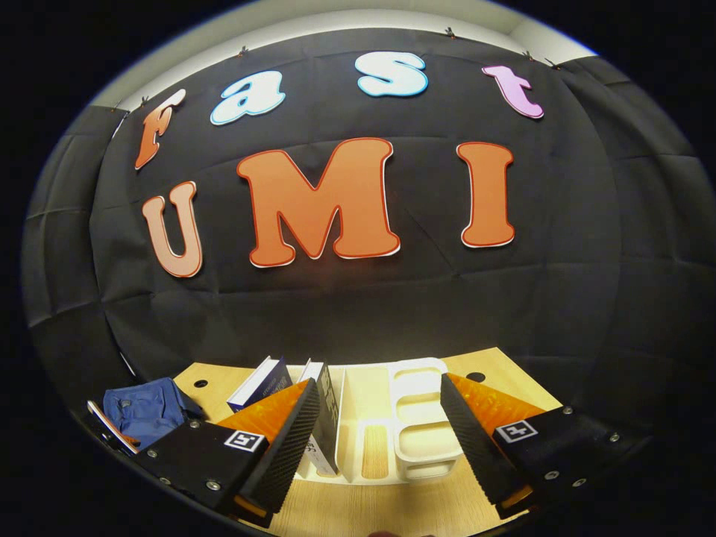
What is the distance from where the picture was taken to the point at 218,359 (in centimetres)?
68.3

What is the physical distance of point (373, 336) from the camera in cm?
62.4

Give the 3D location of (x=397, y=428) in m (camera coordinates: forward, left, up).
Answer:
(0.257, -0.051, -0.249)

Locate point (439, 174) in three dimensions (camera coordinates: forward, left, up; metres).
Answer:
(0.496, -0.188, 0.251)

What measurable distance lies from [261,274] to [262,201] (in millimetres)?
204

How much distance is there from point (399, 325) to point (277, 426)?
55.5cm

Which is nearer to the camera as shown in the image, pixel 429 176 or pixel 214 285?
pixel 429 176

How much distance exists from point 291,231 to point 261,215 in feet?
0.285

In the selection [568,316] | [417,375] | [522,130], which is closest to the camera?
[417,375]

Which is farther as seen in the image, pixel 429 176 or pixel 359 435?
pixel 429 176

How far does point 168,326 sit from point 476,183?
42.96 inches

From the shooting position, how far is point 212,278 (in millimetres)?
582

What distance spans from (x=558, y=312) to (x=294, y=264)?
843mm

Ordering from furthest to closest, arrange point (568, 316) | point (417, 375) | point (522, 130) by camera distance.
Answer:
point (568, 316)
point (522, 130)
point (417, 375)

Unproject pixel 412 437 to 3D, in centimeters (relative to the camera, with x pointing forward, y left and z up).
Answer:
(24.2, -7.2, -26.1)

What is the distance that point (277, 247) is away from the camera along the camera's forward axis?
0.538m

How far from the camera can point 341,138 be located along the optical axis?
18.86 inches

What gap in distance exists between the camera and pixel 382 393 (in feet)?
1.399

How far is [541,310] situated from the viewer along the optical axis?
58.6cm

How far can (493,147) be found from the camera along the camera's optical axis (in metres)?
0.468

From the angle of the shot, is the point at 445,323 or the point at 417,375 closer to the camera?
the point at 417,375

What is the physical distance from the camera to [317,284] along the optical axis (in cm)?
57.3

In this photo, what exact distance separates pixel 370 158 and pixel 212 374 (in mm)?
885
